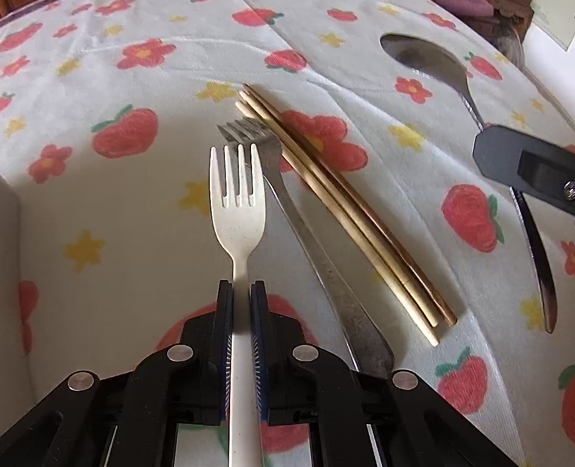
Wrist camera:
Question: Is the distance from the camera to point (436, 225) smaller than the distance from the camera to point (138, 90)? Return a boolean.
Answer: True

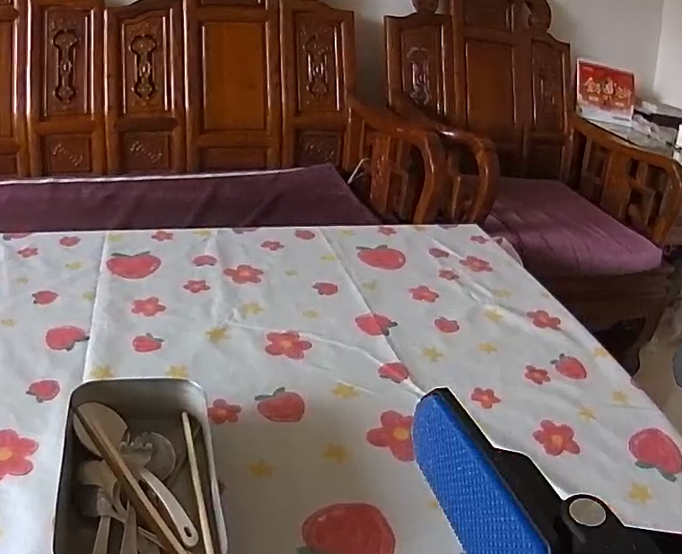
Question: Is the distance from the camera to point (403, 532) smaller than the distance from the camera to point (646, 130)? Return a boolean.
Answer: True

